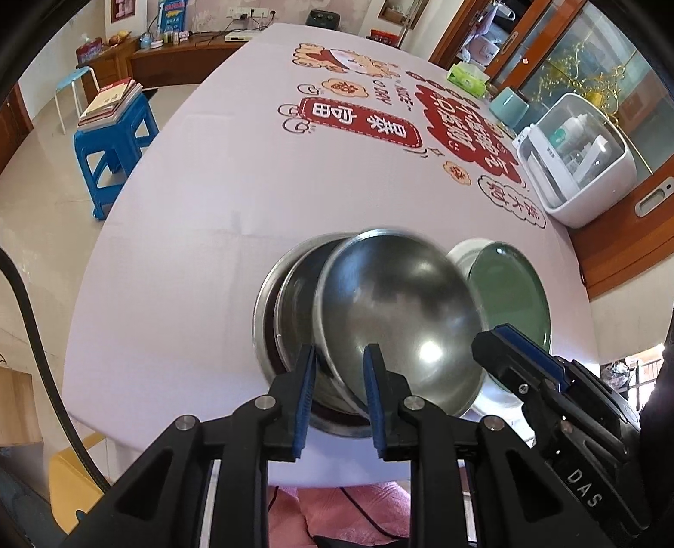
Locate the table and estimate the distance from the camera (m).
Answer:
(175, 236), 0.222 m

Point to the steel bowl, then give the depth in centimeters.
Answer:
(398, 313), 16.6 centimeters

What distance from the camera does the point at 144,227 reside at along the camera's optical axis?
0.216m

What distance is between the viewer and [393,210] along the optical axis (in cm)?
30.8

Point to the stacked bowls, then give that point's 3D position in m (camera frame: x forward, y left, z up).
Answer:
[269,296], at (0.157, 0.041, -0.013)

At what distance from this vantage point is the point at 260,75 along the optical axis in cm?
38.1

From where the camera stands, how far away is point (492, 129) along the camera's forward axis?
0.574m

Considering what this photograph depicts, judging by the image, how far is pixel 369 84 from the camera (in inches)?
18.08

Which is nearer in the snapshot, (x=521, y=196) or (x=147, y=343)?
(x=147, y=343)

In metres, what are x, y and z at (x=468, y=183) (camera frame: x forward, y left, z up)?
(0.391, -0.222, 0.155)

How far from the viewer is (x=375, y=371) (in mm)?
94

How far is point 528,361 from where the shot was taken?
10.0 cm

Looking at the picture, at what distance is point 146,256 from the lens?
205mm

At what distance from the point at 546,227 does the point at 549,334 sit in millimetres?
312

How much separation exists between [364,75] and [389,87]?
0.209ft

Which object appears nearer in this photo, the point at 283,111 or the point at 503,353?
the point at 503,353

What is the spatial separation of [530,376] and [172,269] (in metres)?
0.274

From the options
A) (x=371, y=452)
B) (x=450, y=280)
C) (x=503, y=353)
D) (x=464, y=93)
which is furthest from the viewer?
(x=464, y=93)

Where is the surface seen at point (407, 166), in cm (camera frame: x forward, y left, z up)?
(35.6, -10.3, 15.8)

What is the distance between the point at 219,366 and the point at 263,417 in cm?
14.4
